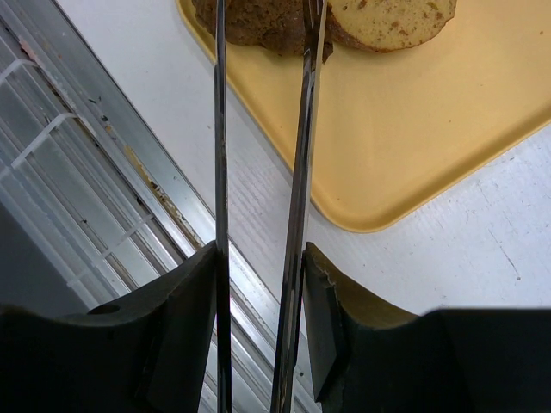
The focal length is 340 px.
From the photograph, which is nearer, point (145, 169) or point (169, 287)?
point (169, 287)

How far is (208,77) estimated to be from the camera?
0.235 metres

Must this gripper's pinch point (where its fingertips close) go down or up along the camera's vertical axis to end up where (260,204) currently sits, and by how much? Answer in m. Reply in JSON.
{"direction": "up", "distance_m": 0.022}

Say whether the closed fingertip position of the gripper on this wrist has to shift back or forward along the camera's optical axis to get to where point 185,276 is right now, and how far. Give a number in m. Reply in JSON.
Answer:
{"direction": "back", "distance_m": 0.049}

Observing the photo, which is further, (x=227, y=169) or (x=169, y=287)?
(x=227, y=169)

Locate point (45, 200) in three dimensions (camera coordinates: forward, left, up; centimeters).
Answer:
(26.8, 18.5, 0.9)

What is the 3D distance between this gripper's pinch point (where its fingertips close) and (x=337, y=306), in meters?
0.074

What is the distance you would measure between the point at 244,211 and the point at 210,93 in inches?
3.44

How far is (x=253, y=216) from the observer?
0.251 meters

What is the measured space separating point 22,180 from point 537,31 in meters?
0.379

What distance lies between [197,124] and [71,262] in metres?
0.157

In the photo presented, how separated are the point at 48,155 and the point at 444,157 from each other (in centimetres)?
29.4

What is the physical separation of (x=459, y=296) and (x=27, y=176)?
344mm

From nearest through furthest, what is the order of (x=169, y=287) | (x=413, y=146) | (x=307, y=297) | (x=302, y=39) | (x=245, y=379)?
(x=169, y=287) < (x=307, y=297) < (x=302, y=39) < (x=413, y=146) < (x=245, y=379)

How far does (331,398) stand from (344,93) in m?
0.194

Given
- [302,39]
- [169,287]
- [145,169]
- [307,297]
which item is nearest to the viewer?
[169,287]

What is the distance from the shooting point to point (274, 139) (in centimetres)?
23.3

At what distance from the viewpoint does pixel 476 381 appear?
0.098ft

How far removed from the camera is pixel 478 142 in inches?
8.74

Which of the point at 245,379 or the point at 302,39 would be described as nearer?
the point at 302,39

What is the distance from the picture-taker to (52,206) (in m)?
0.268

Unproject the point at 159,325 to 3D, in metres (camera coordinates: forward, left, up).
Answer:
(0.071, 0.025, -0.024)

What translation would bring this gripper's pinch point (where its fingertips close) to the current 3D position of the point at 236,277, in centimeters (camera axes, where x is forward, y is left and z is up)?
(11.4, 2.4, -3.5)

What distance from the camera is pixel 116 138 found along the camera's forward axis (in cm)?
25.8

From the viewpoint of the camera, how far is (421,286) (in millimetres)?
247

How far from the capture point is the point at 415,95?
0.221 meters

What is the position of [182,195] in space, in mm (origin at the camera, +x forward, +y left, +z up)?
(257, 71, 12)
